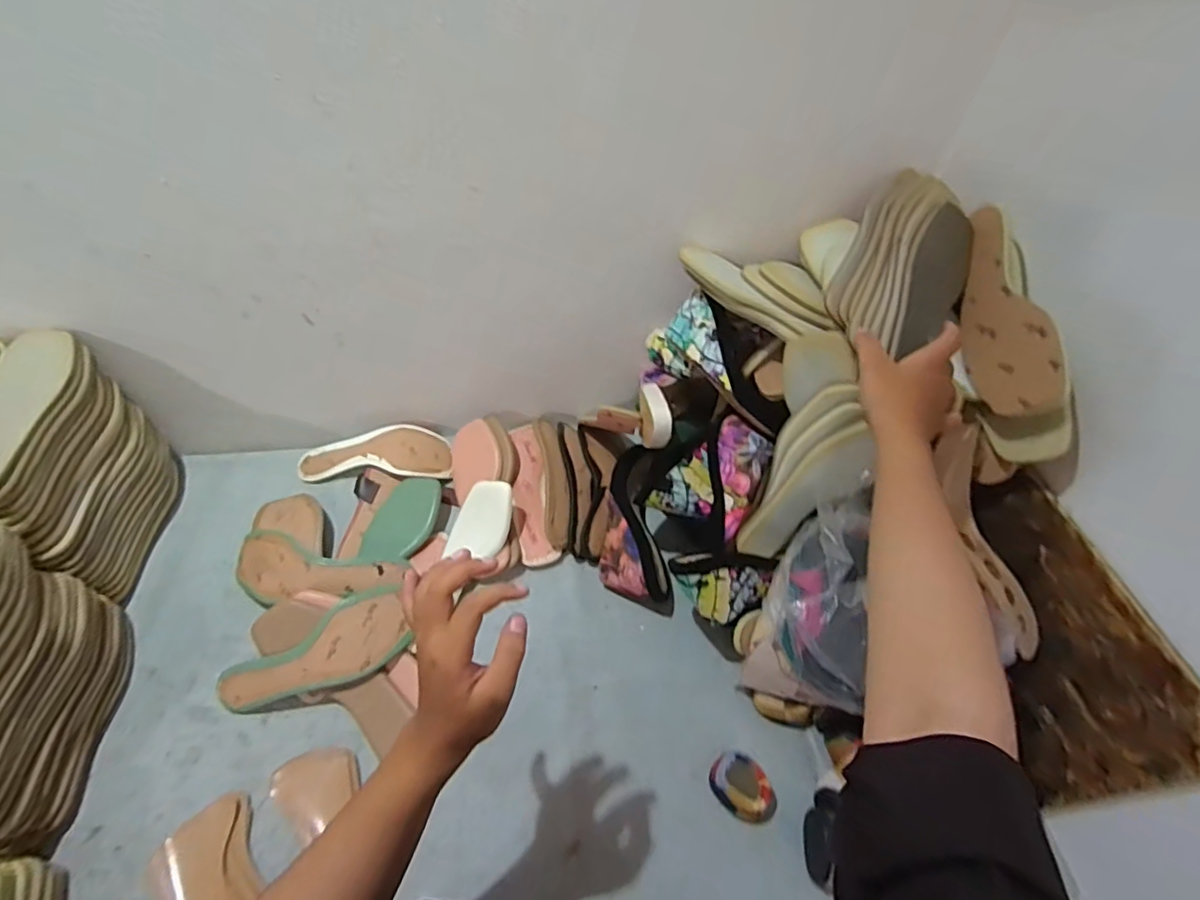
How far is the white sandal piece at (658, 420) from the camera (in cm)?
71.1
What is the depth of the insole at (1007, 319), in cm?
57.0
